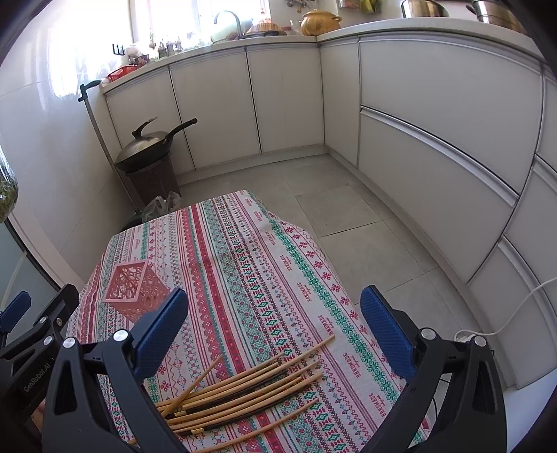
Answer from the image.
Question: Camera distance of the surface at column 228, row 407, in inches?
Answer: 8 in

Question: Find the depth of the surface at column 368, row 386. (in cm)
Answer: 20 cm

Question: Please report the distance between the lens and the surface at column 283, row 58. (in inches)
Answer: 34 in

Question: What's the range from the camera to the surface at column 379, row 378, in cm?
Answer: 21 cm

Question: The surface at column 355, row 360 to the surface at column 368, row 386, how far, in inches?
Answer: 2 in

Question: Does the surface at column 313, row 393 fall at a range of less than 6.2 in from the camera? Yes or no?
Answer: No

